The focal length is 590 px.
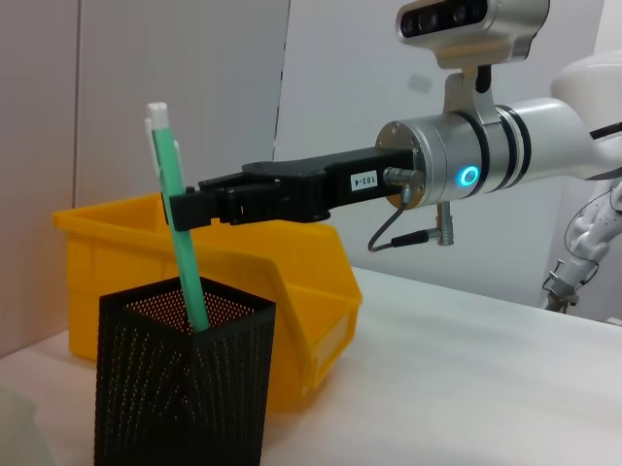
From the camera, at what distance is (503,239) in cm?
80.2

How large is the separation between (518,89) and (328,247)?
1.323ft

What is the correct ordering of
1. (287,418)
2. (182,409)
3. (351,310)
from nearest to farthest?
(182,409) < (287,418) < (351,310)

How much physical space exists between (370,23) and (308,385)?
1.814 ft

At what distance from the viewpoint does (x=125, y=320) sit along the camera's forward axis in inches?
12.29

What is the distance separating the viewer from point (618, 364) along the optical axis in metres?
0.607

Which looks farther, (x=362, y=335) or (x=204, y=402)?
(x=362, y=335)

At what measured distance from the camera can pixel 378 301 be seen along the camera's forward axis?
712 millimetres

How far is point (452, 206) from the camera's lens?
81.4 centimetres

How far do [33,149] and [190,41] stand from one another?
230mm

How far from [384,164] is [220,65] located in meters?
0.426

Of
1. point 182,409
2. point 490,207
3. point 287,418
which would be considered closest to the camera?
point 182,409

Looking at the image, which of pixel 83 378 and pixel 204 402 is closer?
pixel 204 402

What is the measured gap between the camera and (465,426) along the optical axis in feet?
1.487

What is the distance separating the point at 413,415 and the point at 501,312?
0.308 meters

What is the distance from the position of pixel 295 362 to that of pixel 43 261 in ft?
0.768

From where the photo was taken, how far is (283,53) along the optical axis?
0.836m

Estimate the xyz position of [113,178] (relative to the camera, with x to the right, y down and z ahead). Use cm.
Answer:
(-17.7, -5.3, 55.2)

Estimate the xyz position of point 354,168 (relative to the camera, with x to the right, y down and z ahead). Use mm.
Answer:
(26, -35, 310)

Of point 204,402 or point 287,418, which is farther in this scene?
point 287,418

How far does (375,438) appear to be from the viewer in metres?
0.422

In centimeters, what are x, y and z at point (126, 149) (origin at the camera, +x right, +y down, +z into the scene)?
(-16.8, -8.1, 56.2)

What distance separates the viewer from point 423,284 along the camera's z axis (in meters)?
0.795
